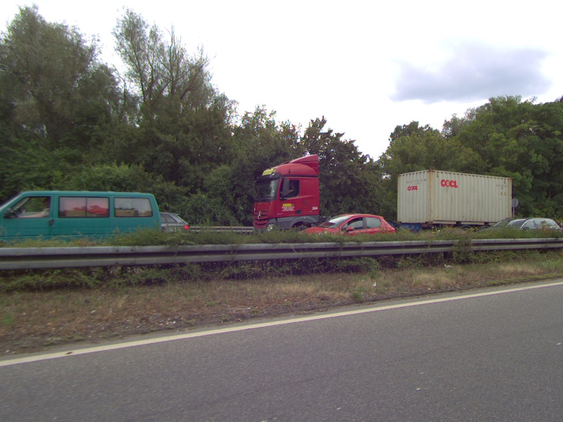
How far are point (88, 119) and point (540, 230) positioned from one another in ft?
104

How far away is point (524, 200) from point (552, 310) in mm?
39097

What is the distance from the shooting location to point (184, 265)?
276 inches

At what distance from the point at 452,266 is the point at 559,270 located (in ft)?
8.21

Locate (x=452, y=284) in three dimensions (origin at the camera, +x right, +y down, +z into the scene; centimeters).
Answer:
(319, 132, 713)

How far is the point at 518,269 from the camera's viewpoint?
29.2 ft

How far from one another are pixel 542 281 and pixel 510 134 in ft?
121

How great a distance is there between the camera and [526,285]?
7599 mm

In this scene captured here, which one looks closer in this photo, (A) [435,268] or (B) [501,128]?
(A) [435,268]

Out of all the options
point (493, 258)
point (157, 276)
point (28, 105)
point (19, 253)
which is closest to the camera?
point (19, 253)

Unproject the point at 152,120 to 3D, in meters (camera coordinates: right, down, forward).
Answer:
(-9.21, -6.21, 27.74)

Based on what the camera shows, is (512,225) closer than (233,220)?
Yes

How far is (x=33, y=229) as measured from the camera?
9.37 metres

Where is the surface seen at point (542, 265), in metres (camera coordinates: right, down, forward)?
(6.52, 1.32, 9.49)

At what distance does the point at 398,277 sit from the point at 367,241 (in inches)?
44.3

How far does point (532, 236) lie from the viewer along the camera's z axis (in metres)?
11.6

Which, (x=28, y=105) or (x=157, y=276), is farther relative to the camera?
(x=28, y=105)

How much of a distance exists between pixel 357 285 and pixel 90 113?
99.9 ft

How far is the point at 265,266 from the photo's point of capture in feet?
25.8

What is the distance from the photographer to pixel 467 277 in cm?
780

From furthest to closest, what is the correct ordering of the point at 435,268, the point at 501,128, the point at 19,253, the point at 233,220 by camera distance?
the point at 501,128, the point at 233,220, the point at 435,268, the point at 19,253

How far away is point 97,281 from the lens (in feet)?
20.6

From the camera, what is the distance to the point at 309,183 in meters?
16.2
